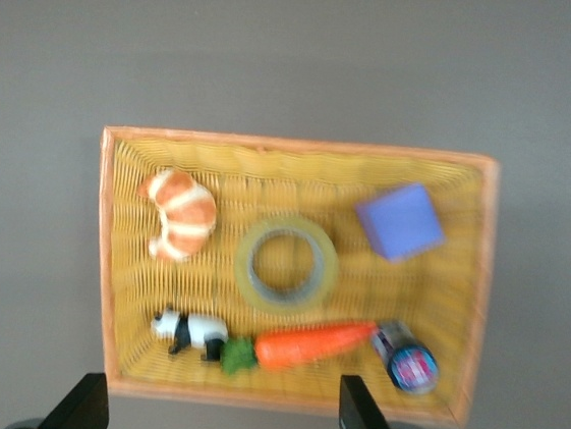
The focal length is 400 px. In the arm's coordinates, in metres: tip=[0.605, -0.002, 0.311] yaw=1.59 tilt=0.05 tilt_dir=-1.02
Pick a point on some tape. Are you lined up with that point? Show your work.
Tape: pixel (242, 266)
Going straight down, the gripper lands at: (249, 278)
Gap right in the picture ~ -0.008 m
Gap up in the picture ~ 0.013 m
Picture right, in the arm's axes = (cos(yaw), sin(yaw)) = (cos(1.59), sin(1.59)) = (-0.019, 1.000)
Picture up, in the arm's axes = (-sin(yaw), cos(yaw)) = (-1.000, -0.019)
Move = gap right * picture right + gap up * picture up = -0.008 * (-0.019, 1.000) + 0.013 * (-1.000, -0.019) = (-0.013, -0.008) m
New position = tip + move = (0.605, -0.002) + (-0.013, -0.008) = (0.592, -0.010) m
Distance to move = sqrt((-0.013)**2 + (-0.008)**2) = 0.015 m
Lined up (within 0.02 m)? 0.015 < 0.02, so yes
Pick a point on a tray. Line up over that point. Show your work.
Tray: pixel (295, 146)
Going straight down, the gripper lands at: (249, 278)
Gap right in the picture ~ 0.049 m
Gap up in the picture ~ 0.136 m
Picture right, in the arm's axes = (cos(yaw), sin(yaw)) = (cos(1.59), sin(1.59)) = (-0.019, 1.000)
Picture up, in the arm's axes = (-sin(yaw), cos(yaw)) = (-1.000, -0.019)
Move = gap right * picture right + gap up * picture up = 0.049 * (-0.019, 1.000) + 0.136 * (-1.000, -0.019) = (-0.137, 0.046) m
New position = tip + move = (0.605, -0.002) + (-0.137, 0.046) = (0.468, 0.044) m
Distance to move = sqrt((-0.137)**2 + 0.046**2) = 0.145 m
Lined up to begin with (within 0.02 m)? 0.145 >= 0.02, so no
